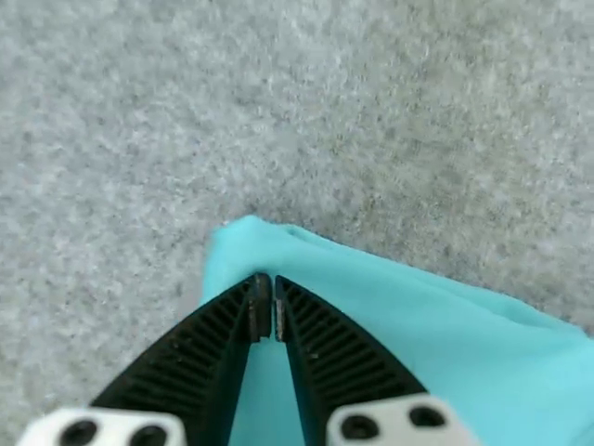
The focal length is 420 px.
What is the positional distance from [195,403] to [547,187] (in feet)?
0.515

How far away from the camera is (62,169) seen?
128 mm

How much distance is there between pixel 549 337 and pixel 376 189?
3.30 inches

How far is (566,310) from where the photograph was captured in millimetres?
178

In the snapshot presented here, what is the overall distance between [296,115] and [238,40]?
3.0 centimetres

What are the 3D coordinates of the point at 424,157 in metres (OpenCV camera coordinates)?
(0.050, -0.022, 0.153)

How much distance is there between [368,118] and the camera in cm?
14.6

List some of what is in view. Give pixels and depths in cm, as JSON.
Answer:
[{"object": "folded teal cloth shirt", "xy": [437, 325], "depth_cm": 14.9}, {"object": "grey felt-like table cover", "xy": [371, 112], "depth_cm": 14.6}]

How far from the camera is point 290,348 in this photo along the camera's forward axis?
10.9 centimetres

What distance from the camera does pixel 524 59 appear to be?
0.519 feet

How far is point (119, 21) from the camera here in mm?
126

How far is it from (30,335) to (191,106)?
3.41 inches

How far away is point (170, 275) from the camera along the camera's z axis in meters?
0.137

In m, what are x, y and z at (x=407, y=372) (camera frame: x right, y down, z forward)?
(0.025, 0.032, 0.087)

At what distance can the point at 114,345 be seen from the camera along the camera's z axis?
136 mm
